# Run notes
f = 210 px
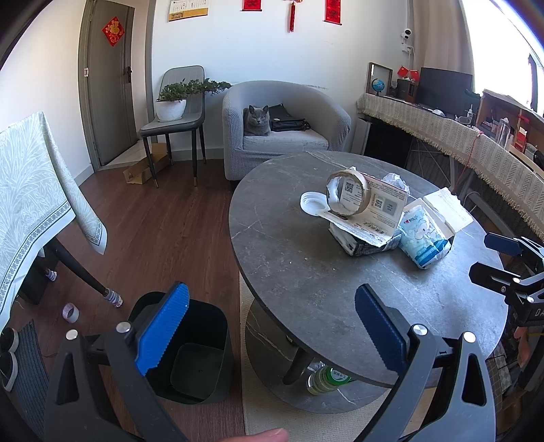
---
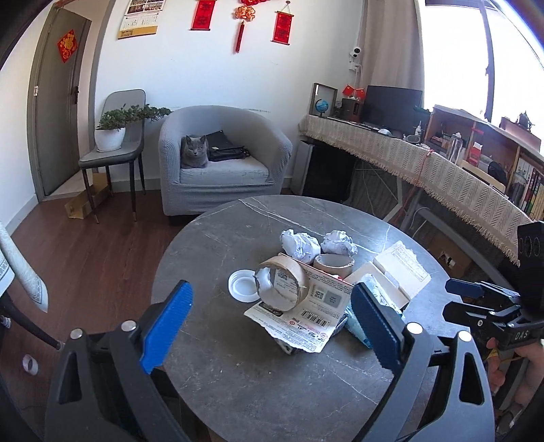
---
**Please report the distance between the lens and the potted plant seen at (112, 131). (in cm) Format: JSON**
{"result_cm": 88.0}

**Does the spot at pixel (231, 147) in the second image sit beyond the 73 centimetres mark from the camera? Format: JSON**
{"result": true}

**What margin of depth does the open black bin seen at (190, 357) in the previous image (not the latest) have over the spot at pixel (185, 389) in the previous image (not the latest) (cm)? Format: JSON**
{"result_cm": 9.0}

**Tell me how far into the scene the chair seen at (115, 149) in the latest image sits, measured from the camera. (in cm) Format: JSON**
{"result_cm": 98.5}

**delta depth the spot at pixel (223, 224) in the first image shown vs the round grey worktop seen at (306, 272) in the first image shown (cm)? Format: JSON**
{"result_cm": 85.3}

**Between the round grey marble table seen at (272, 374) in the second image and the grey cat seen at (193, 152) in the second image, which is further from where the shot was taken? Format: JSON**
{"result": "grey cat"}

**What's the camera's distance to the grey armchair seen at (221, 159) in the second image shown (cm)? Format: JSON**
{"result_cm": 115.8}

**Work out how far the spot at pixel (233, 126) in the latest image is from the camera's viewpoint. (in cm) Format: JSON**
{"result_cm": 132.4}

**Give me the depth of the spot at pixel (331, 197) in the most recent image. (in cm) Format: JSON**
{"result_cm": 178.1}

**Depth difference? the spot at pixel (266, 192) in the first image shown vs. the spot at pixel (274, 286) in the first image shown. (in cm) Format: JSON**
{"result_cm": 11.6}

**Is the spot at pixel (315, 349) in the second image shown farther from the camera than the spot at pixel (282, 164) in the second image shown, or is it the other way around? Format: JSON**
{"result": "spot at pixel (282, 164) in the second image shown"}

